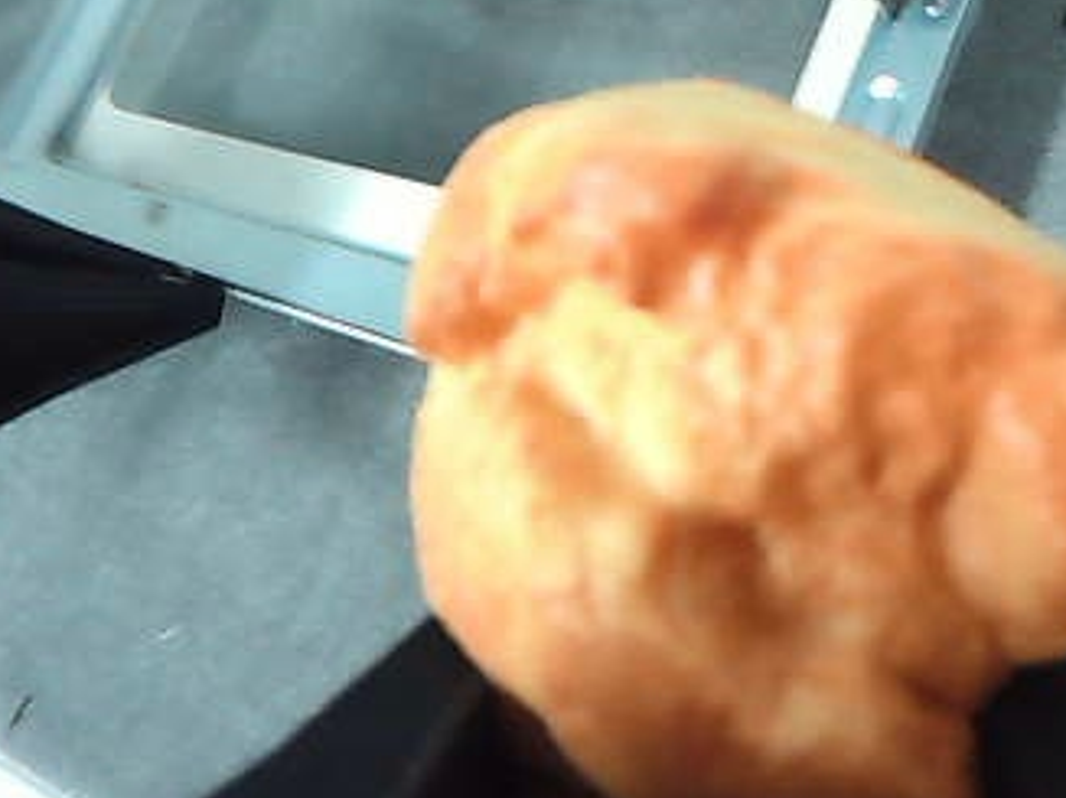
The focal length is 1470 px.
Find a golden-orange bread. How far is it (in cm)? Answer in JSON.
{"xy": [800, 447], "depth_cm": 8.1}
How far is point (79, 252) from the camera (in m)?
0.363
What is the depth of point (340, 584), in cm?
37.1
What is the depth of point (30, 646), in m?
0.408
